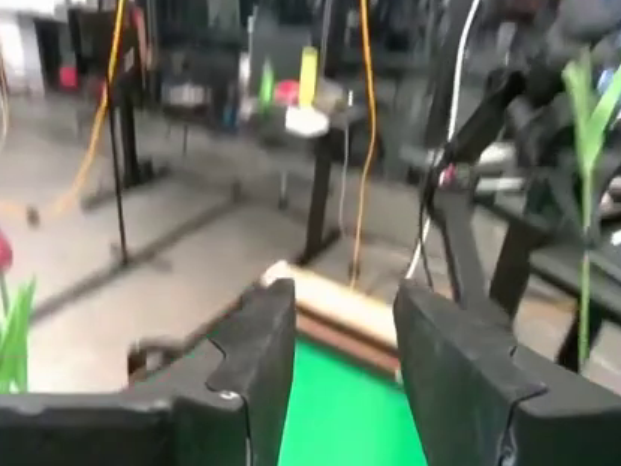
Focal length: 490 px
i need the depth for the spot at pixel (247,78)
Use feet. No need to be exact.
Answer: 9 feet
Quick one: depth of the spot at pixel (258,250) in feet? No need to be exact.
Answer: 9 feet
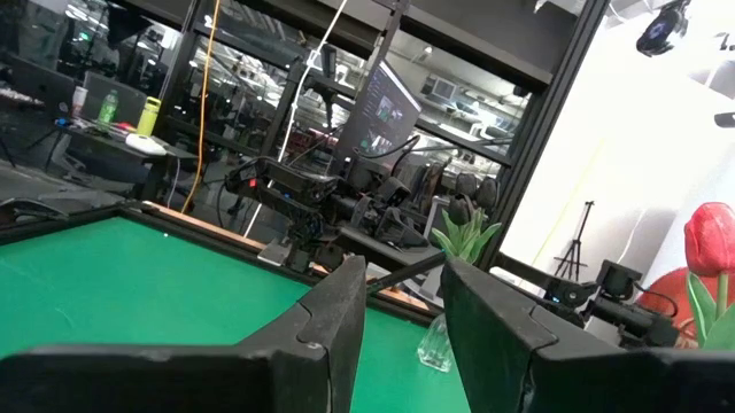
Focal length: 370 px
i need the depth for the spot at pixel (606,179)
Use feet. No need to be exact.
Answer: 10 feet
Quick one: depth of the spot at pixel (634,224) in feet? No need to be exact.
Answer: 10 feet
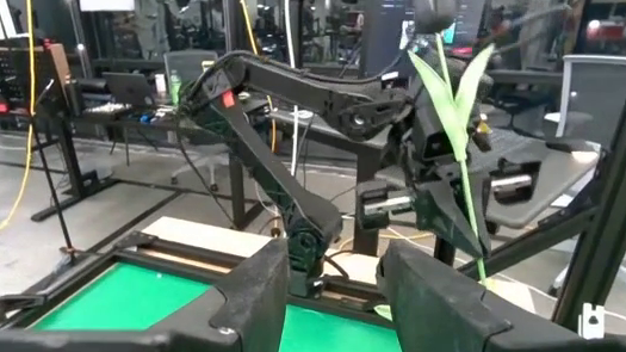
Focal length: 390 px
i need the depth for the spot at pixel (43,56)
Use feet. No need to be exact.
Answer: 7 feet
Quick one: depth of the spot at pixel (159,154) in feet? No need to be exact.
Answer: 13 feet
